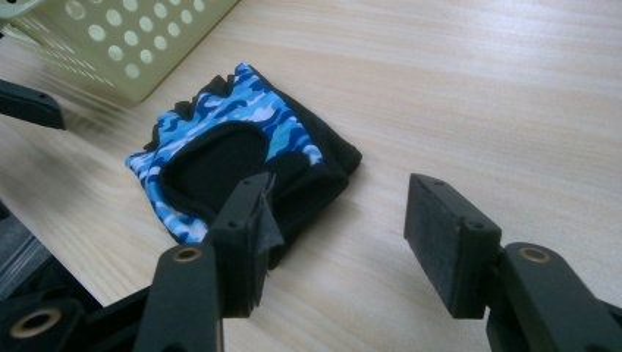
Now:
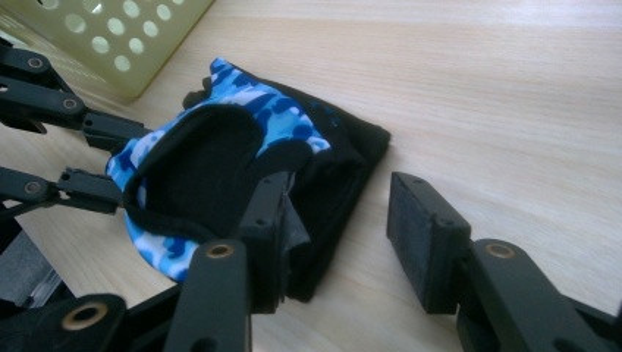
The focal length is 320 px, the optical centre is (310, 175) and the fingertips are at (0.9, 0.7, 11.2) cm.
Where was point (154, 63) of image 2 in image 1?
[160, 73]
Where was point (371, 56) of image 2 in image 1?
[356, 86]
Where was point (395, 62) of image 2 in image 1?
[375, 93]
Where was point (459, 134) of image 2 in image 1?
[422, 153]
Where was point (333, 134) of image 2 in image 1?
[322, 146]
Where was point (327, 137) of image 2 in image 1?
[319, 147]
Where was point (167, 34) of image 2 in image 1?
[175, 48]
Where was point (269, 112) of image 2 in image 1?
[272, 124]
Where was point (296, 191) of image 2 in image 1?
[288, 193]
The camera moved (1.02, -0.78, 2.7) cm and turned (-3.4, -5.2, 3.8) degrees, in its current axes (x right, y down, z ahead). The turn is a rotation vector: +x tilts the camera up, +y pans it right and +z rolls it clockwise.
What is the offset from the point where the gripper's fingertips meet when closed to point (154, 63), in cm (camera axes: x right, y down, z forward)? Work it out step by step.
Match in image 1: (160, 73)
Lens distortion: small
With the camera's turn undone = (160, 73) rotated by (3.4, 5.2, -3.8) degrees = (185, 65)
Parallax in x = 185 - 154 = 31 px
Pixels from centre = 185 - 310 = -125 px
Depth = (focal length * move right - pixels from centre * move ahead) / parallax = (320 * 1.02 - (-125) * 2.7) / 31 = (326.4 - (-337.5)) / 31 = 663.9 / 31 = 21.4 cm
Right of the camera = (x - centre x) * depth / focal length = (154 - 310) * 21.4 / 320 = -10.4 cm
Down from the camera = (y - centre y) * depth / focal length = (63 - 175) * 21.4 / 320 = -7.5 cm
From the fingertips = (right, down, depth) - fingertips = (-10.4, -7.5, 21.4) - (0.9, 0.7, 11.2) = (-11.3, -8.2, 10.2) cm
Would the fingertips close on that exact spot? no
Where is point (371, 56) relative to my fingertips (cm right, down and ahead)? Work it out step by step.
Match in image 1: (356, 86)
Lens distortion: small
With the camera's turn undone = (356, 86) rotated by (3.4, 5.2, -3.8) degrees = (380, 60)
Parallax in x = 380 - 371 = 9 px, too small to triangulate
Depth by eye: about 15.2 cm
Right of the camera = (x - centre x) * depth / focal length = (371 - 310) * 15.2 / 320 = 2.9 cm
Down from the camera = (y - centre y) * depth / focal length = (56 - 175) * 15.2 / 320 = -5.7 cm
From the fingertips = (right, down, depth) - fingertips = (2.9, -5.7, 15.2) - (0.9, 0.7, 11.2) = (2.0, -6.4, 4.0) cm
Would the fingertips close on that exact spot? no
